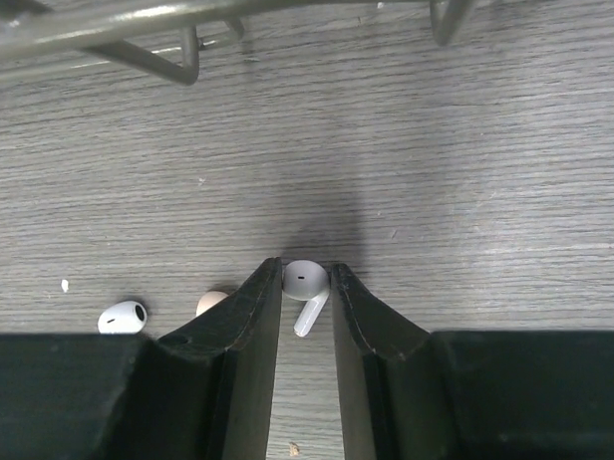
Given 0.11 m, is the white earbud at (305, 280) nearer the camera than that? no
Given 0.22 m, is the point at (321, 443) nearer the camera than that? yes
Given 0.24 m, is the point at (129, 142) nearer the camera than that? yes
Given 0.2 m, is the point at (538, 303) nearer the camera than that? yes
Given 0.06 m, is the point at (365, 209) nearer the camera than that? no
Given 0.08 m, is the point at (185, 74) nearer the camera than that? no
